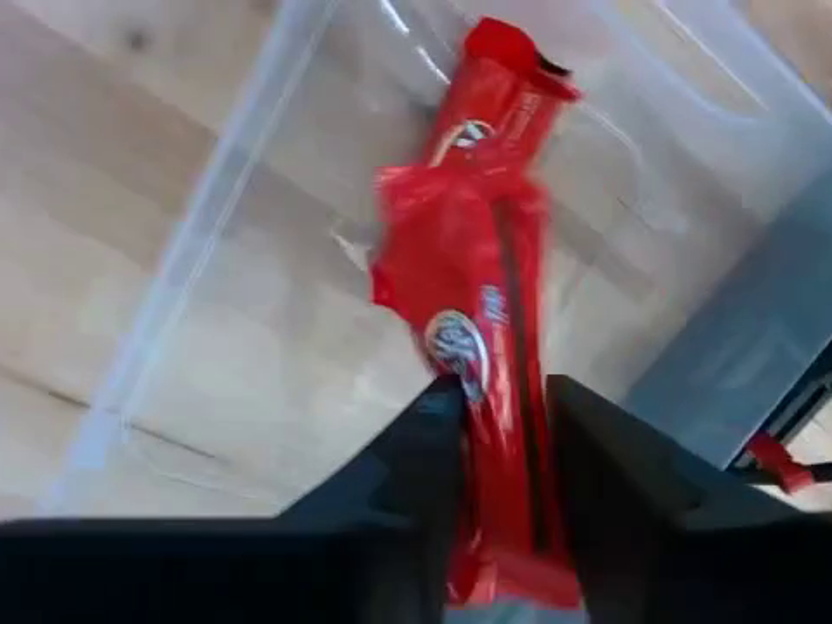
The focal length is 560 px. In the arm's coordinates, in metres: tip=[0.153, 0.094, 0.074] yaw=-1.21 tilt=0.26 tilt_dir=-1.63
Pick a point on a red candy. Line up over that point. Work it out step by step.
Red candy: at (491, 375)
Spot straight below the gripper: (517, 410)
Gap right in the picture ≈ -0.008 m
Gap up in the picture ≈ 0.016 m
Picture right, in the arm's axes = (cos(yaw), sin(yaw)) = (cos(-1.21), sin(-1.21)) = (0.353, -0.936)
Picture up, in the arm's axes = (-sin(yaw), cos(yaw)) = (0.936, 0.353)
Move = gap right × picture right + gap up × picture up = -0.008 × (0.353, -0.936) + 0.016 × (0.936, 0.353) = (0.012, 0.013) m
New position = tip + move = (0.153, 0.094) + (0.012, 0.013) = (0.165, 0.107) m
Length of the move = √(0.012² + 0.013²) = 0.018 m
Lined up before the move (within 0.02 m)? 0.018 < 0.02, so yes
